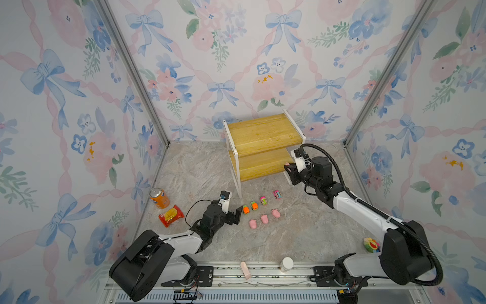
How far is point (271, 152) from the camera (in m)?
0.752
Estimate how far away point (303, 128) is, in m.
1.181
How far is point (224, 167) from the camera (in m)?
1.102
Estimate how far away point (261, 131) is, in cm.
81.0
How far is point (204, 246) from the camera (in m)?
0.662
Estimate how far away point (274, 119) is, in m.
0.856
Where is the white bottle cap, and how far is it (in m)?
(287, 264), 0.716 m
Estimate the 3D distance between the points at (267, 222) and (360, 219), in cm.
43.3
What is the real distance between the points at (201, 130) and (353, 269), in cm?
101.7
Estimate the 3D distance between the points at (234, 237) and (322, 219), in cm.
42.5
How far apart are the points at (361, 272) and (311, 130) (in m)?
0.821
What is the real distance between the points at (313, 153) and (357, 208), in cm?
66.9
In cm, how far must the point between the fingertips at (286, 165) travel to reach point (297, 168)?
10.6
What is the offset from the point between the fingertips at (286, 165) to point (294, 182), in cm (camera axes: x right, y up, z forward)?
1.5, -6.4, -8.8
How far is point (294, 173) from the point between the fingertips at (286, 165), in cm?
11.3
